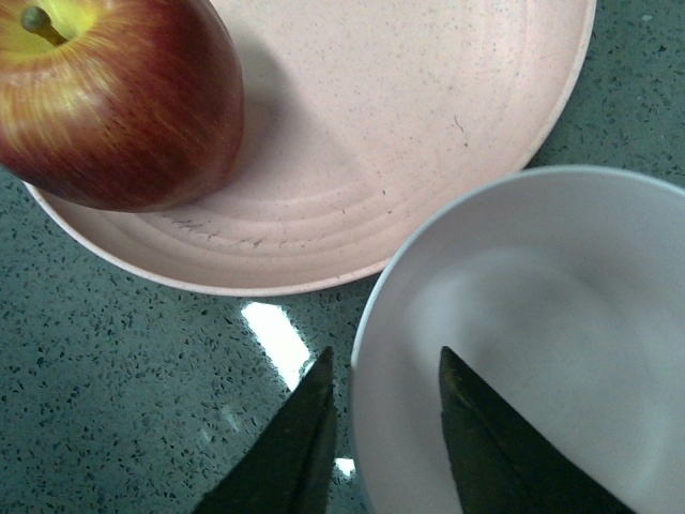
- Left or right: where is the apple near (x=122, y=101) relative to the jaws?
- left
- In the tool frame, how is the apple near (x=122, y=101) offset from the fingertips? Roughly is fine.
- 0.06 m left, then 0.05 m up, then 0.03 m forward
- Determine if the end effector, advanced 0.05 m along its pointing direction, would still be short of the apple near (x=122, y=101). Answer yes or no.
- no
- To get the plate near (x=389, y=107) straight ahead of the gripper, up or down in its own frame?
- up
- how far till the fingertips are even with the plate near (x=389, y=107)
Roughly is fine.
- around 0.10 m
